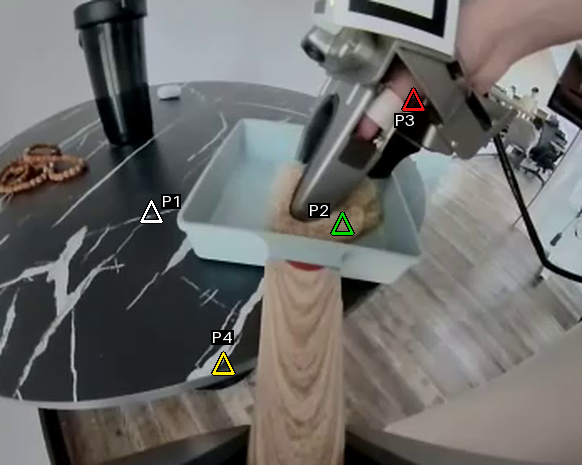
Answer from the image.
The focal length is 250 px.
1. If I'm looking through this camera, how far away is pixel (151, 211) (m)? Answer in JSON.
{"answer_m": 0.218}
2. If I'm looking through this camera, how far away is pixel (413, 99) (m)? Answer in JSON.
{"answer_m": 0.139}
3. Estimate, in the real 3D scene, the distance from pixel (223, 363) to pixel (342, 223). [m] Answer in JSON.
{"answer_m": 0.138}
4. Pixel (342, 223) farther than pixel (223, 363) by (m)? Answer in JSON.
{"answer_m": 0.080}
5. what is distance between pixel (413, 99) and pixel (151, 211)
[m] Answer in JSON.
{"answer_m": 0.219}
